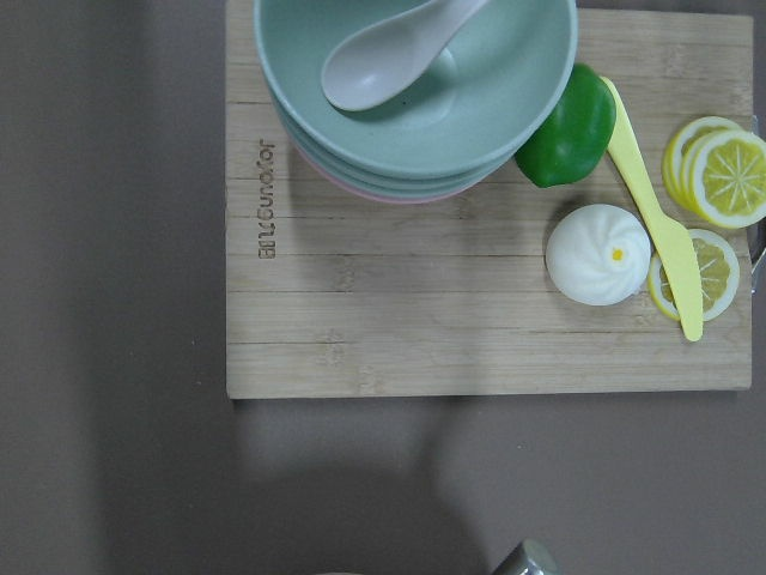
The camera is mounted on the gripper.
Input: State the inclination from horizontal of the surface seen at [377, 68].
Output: 11 degrees
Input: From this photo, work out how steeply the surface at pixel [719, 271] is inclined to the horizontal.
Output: 4 degrees
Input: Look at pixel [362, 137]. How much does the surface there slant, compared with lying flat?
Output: 36 degrees
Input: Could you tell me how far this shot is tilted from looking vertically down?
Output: 4 degrees
